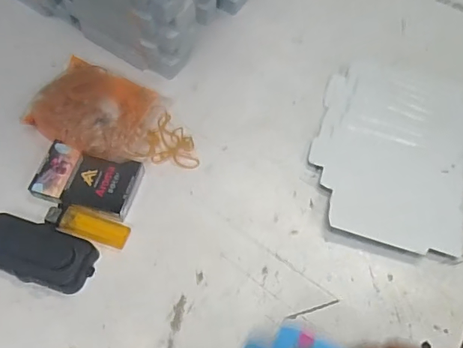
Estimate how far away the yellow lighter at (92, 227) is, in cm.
44.4
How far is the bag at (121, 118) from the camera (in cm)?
48.6
